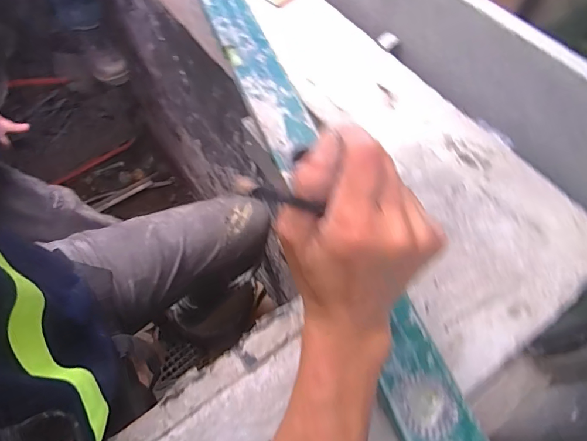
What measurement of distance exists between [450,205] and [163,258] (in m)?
0.393

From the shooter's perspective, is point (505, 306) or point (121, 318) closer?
point (505, 306)

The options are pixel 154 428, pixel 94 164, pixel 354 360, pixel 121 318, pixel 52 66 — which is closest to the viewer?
pixel 354 360

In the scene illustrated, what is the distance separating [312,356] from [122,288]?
0.391 m

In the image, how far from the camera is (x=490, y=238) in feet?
1.455

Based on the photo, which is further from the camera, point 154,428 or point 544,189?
point 544,189

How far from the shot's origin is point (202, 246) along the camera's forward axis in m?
0.628

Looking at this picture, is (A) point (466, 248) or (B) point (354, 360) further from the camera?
(A) point (466, 248)

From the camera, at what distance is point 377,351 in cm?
28.7

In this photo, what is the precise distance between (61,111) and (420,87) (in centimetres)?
144.6

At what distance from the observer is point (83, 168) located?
1774mm

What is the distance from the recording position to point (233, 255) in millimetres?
659

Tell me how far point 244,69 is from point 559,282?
1.345 ft

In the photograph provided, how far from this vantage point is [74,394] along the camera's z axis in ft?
0.912

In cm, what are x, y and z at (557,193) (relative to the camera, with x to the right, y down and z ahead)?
(28.6, -2.9, 48.3)

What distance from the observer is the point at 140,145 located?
5.898 ft

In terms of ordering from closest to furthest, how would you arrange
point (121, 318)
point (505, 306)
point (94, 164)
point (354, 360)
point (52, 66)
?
1. point (354, 360)
2. point (505, 306)
3. point (121, 318)
4. point (52, 66)
5. point (94, 164)

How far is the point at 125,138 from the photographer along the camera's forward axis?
177.0 cm

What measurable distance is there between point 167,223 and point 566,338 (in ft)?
3.132

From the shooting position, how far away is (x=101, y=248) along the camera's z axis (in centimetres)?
57.7

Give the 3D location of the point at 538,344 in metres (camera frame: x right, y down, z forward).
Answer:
(0.616, 0.316, 1.123)

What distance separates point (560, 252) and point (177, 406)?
39.6 centimetres

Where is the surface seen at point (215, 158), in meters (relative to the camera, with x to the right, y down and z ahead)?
(-0.215, -0.169, 1.114)
